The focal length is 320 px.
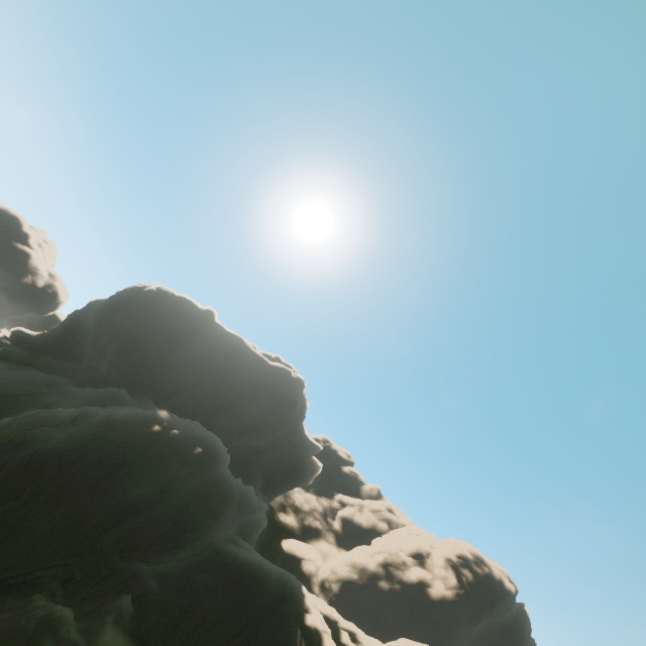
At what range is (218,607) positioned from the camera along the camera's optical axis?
26312 mm

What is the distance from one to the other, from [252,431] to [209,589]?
2568 cm

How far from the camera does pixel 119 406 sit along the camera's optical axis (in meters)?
34.2

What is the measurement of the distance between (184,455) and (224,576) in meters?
11.1

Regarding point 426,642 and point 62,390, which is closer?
point 62,390

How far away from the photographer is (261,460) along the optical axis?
55.2m

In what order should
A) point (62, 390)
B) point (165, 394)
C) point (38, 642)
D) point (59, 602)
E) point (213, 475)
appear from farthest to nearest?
point (165, 394), point (62, 390), point (213, 475), point (59, 602), point (38, 642)

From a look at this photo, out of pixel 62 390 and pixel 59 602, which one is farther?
pixel 62 390

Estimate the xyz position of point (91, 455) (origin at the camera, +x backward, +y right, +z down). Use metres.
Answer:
(-24.84, -17.82, 10.21)

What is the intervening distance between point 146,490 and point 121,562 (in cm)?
511

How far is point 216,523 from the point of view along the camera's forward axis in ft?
96.7

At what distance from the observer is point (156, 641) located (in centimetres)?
2331

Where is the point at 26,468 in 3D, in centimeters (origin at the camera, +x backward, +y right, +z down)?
(-2323, -2131, 1049)

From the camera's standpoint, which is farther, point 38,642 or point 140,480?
point 140,480

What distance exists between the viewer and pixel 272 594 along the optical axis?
29.9 m

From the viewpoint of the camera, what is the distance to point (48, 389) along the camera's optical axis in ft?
129

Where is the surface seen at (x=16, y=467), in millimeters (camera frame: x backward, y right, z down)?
(-23219, -22022, 10412)

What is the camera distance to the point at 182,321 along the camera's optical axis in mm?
52438

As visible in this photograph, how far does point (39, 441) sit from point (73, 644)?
13.7 m

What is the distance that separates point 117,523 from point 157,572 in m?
6.34

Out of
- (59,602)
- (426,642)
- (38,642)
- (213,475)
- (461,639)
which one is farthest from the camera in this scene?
(461,639)

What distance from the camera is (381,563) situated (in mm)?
76938

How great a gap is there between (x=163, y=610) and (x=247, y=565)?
697cm
